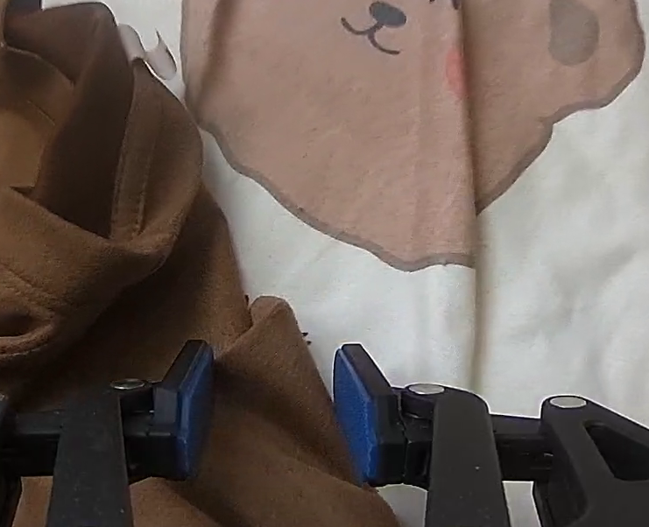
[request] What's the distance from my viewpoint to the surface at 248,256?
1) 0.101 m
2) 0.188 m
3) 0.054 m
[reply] 2
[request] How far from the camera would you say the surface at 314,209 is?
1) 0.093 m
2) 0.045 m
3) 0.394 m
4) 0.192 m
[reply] 4
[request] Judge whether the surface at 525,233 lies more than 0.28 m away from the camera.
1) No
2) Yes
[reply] 1
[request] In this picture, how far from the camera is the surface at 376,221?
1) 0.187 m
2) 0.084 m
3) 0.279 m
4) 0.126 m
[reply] 1
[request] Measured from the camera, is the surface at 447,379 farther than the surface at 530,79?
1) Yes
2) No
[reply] 2
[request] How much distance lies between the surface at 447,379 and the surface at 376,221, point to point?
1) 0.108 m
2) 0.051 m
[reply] 2
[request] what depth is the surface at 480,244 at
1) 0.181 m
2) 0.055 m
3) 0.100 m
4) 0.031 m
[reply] 1
